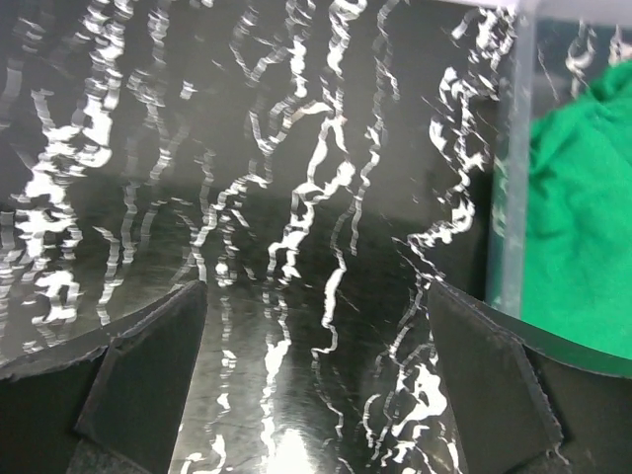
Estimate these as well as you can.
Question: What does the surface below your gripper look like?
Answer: It is a shiny black surface with white, marble-like veins.

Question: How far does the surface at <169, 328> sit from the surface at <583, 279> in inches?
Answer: about 11.2 in

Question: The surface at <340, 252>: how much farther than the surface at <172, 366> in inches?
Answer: about 8.2 in

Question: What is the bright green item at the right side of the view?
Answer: A piece of fabric

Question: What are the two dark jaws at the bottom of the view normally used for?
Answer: They are used for grasping and holding objects.

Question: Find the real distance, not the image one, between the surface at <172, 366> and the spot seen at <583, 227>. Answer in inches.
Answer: about 11.3 in

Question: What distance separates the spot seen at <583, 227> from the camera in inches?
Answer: about 10.9 in

